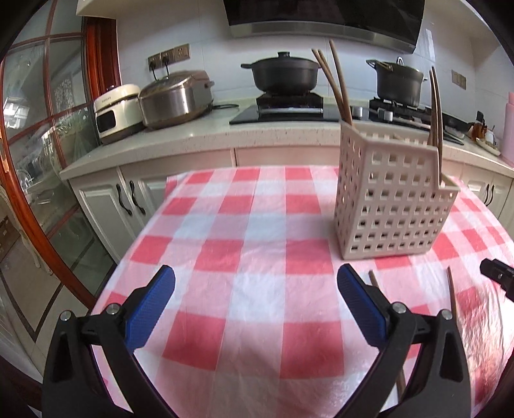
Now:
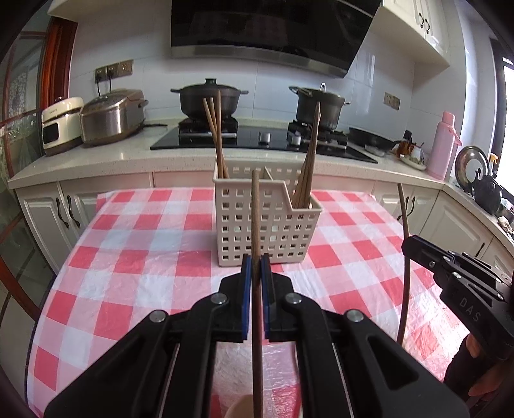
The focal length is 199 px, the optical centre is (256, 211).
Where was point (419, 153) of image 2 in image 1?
[491, 137]
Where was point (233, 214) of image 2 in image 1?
[380, 190]
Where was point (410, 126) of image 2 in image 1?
[479, 107]
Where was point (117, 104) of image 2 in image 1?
[181, 84]
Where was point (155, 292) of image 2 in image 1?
[259, 297]
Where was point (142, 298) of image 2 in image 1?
[240, 307]
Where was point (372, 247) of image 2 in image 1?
[478, 237]
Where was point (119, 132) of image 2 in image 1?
[186, 112]
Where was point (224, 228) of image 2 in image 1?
[364, 209]
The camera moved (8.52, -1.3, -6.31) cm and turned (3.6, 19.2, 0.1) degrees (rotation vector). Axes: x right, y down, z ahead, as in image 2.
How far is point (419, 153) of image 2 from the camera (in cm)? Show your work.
Same point in image 1: (491, 137)
Lens distortion: too large to triangulate
Depth by eye ~ 88.5 cm
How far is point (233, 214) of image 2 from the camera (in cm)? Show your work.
Same point in image 1: (380, 190)
Lens distortion: too large to triangulate
Depth by eye ~ 25.1 cm
